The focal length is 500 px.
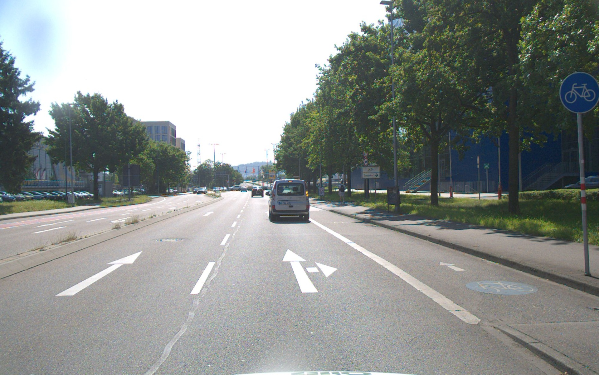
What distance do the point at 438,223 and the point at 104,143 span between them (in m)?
56.7

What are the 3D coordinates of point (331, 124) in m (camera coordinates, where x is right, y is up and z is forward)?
(2.77, 5.78, 50.76)

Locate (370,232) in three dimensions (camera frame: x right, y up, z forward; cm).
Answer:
(209, -147, 1597)

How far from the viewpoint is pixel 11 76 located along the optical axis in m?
41.3

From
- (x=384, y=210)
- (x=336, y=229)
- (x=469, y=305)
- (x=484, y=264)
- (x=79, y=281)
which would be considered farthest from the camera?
(x=384, y=210)

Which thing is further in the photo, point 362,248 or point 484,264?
point 362,248

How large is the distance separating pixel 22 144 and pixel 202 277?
42814mm

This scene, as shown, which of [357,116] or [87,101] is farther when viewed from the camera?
[87,101]

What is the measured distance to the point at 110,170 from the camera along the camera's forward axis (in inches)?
2556

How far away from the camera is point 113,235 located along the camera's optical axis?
15.0m

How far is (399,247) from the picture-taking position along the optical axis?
12139mm

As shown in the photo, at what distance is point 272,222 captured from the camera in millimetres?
21084

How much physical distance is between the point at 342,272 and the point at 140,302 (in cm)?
342

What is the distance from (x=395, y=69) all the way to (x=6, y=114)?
3473 centimetres

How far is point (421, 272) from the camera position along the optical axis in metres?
8.78

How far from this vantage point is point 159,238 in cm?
1497

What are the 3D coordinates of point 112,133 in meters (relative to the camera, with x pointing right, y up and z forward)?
(-24.54, 6.21, 64.27)

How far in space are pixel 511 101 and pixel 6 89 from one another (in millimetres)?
39782

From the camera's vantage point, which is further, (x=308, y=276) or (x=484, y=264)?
(x=484, y=264)

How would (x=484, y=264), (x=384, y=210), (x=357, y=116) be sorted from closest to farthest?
(x=484, y=264)
(x=384, y=210)
(x=357, y=116)

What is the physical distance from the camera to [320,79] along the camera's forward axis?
49.5 m

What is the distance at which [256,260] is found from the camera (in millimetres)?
10491

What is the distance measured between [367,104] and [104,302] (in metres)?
24.5
